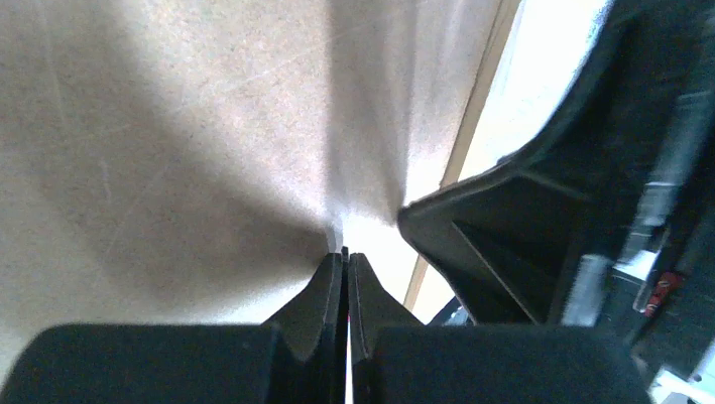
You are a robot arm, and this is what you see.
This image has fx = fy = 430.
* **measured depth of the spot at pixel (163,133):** 8 centimetres
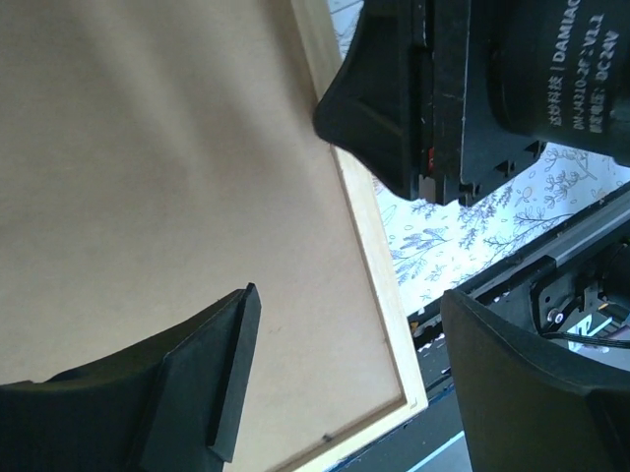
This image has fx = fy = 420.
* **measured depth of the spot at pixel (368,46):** 15 centimetres
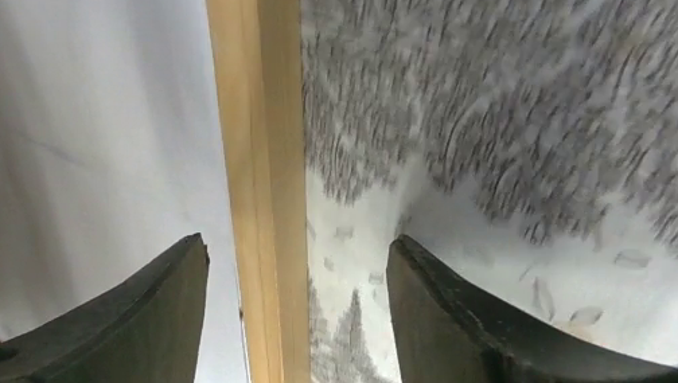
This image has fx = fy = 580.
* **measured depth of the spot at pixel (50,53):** 20 centimetres
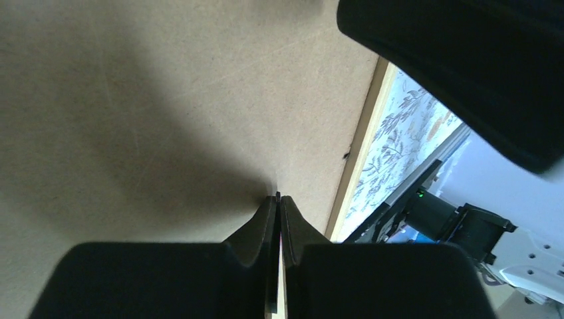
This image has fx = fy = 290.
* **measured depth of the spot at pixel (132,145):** 8 centimetres
